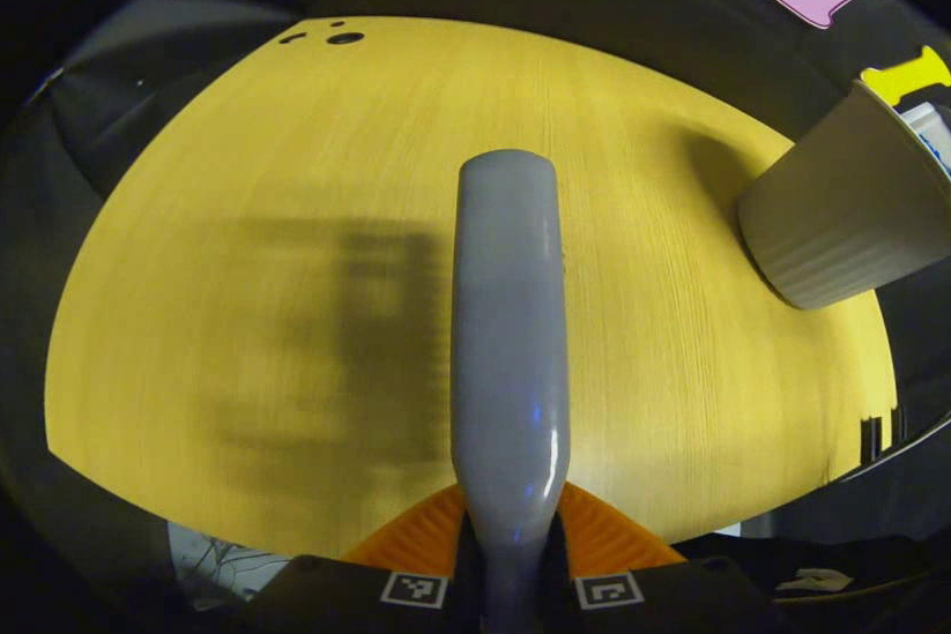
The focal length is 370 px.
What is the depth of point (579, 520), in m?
0.100
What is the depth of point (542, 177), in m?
0.118
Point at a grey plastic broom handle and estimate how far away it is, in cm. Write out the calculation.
Pixel: (511, 334)
Edge pixels: (451, 439), (568, 436)
Size in pixels = √((568 − 451)² + (439 − 436)²) = 117 px
Actual size ≈ 3.3 cm
Distance = focal length × actual size ÷ size in pixels = 370 × 3.3 ÷ 117 = 10.4 cm
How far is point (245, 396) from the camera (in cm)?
17.0
